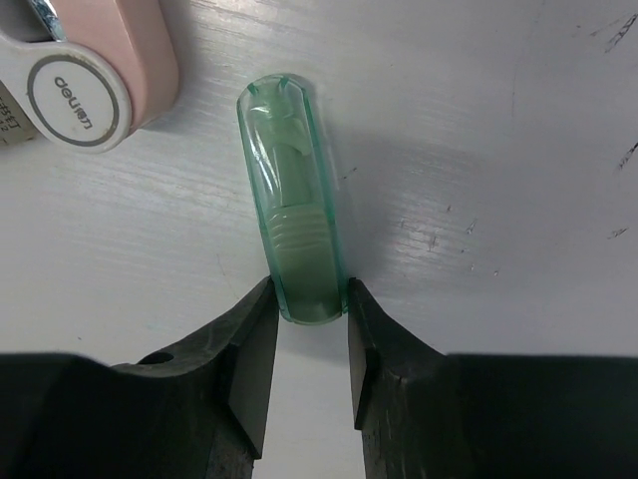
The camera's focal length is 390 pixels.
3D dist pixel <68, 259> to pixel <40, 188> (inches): 1
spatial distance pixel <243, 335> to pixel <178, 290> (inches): 3
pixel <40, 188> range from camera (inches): 5
